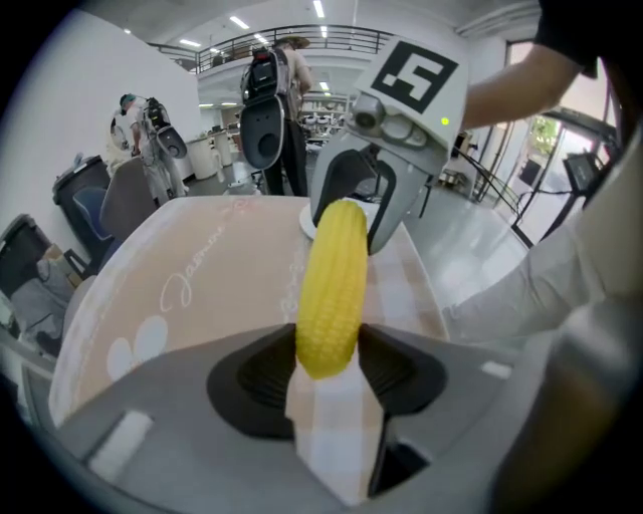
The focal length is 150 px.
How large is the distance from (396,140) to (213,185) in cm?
288.0

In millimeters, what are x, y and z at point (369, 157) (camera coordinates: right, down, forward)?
(47, -95, 136)

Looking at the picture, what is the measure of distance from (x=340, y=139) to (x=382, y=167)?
52mm

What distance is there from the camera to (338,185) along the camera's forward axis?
16.6 cm

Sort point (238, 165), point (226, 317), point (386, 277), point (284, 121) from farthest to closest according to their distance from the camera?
point (238, 165) → point (284, 121) → point (386, 277) → point (226, 317)

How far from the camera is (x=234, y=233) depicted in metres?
0.228

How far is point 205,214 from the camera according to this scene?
0.868ft

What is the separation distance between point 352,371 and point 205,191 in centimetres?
276.9

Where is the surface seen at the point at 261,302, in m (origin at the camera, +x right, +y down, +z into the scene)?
(-0.066, 0.057, 0.153)

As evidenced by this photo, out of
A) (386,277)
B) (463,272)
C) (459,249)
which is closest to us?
(386,277)

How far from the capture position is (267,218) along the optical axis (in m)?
0.262

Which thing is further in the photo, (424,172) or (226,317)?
(226,317)

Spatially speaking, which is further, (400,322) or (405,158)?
(400,322)

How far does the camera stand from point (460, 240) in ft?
4.671

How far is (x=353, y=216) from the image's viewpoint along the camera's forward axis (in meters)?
0.131

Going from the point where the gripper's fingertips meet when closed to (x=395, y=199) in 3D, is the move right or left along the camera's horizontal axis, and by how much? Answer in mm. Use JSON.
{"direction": "right", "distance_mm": 53}

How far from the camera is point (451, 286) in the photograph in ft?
3.337

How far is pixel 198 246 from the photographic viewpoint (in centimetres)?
20.1

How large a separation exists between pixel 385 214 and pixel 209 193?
257.2cm

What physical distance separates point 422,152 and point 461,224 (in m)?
2.445

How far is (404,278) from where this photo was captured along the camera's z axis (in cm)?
18.7

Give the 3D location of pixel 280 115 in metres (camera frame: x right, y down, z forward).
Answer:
(-0.246, -0.791, 0.694)

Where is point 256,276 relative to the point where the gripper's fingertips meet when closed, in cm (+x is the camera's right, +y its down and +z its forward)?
(-8.9, -2.2, 6.6)

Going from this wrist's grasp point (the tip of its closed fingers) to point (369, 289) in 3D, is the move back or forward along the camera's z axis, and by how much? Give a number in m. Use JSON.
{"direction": "forward", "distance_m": 0.063}

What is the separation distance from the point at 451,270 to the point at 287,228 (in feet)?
5.004

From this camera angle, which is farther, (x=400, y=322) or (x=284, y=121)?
(x=284, y=121)

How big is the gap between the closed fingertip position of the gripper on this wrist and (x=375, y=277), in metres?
0.099
